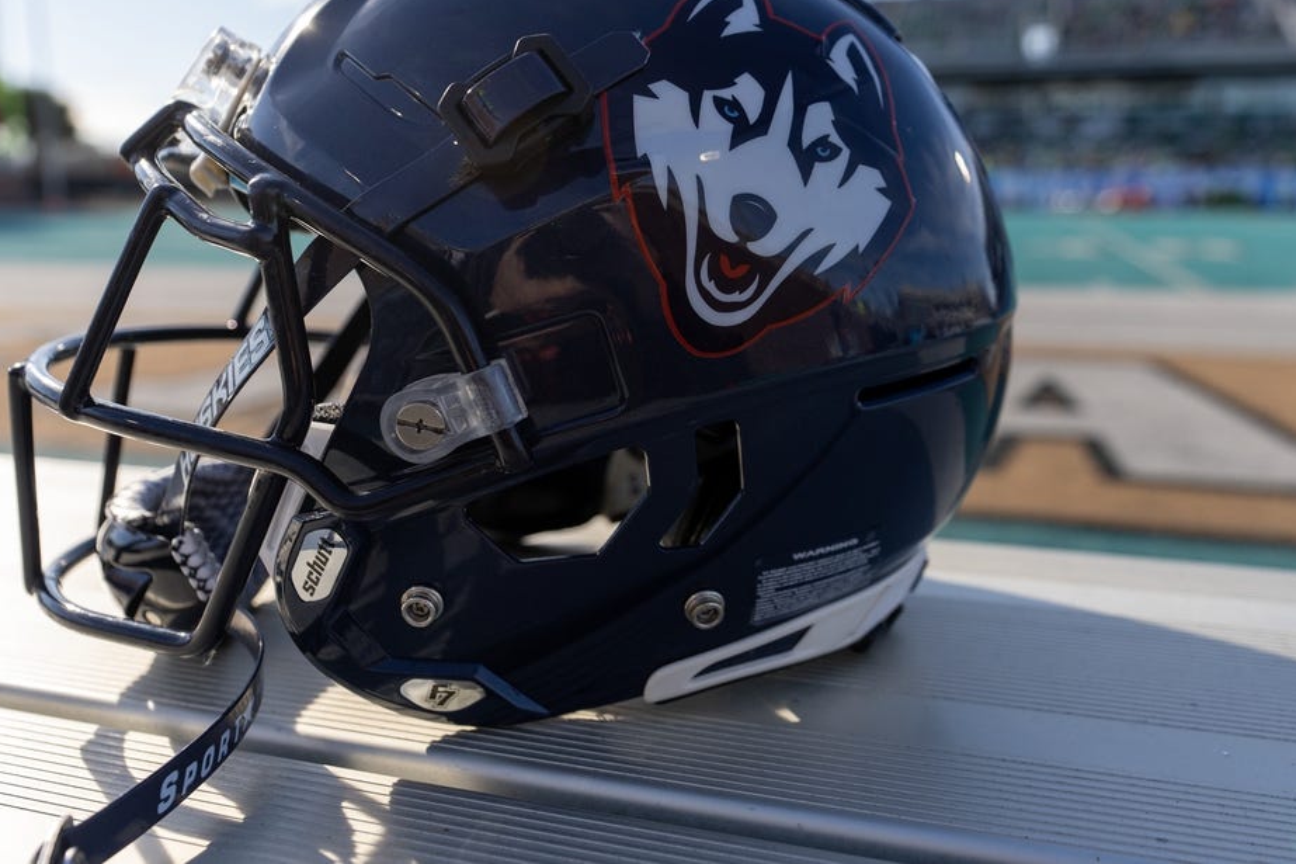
**Question:** depth from camera for the football helmet seen at 552,326
Use millimeters. Format: JSON
**Answer:** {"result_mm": 410}

